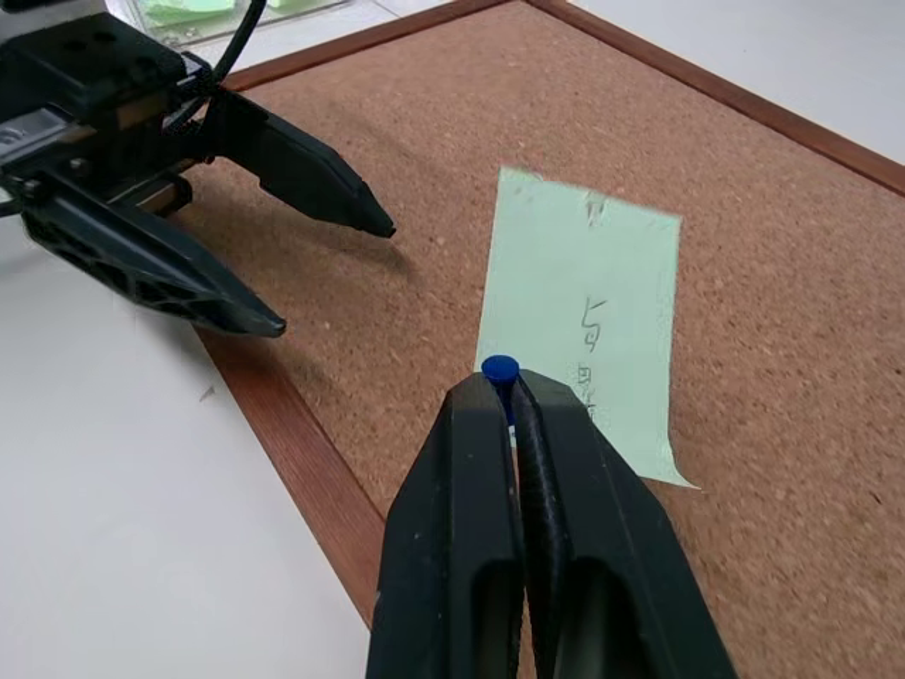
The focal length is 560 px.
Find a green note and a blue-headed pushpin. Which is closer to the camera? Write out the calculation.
Green note: at (580, 290), depth ≈ 13.5 cm
Blue-headed pushpin: at (501, 368), depth ≈ 10.0 cm
Compare the depths: 10.0 < 13.5
Closer: blue-headed pushpin
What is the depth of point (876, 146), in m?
0.28
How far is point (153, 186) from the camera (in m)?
0.19
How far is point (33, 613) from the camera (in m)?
0.15
